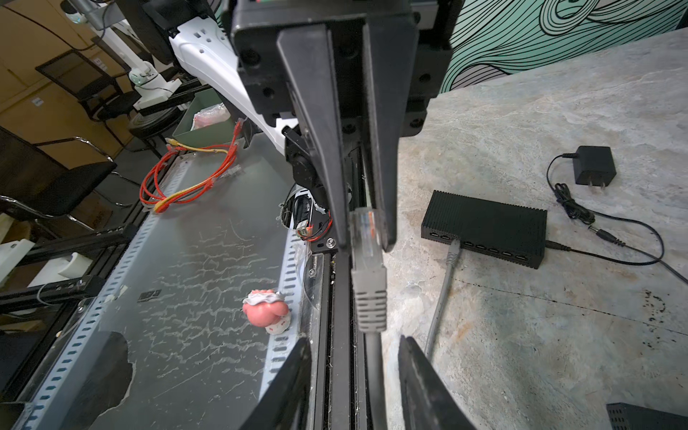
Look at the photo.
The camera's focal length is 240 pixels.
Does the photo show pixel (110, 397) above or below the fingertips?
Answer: Below.
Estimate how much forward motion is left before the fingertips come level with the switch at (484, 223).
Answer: Approx. 20.8 cm.
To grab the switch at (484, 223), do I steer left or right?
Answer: Right.
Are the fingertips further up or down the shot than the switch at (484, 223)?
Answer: Down.
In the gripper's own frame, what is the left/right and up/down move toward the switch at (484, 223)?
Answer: Right: 17.0 cm; down: 6.6 cm.
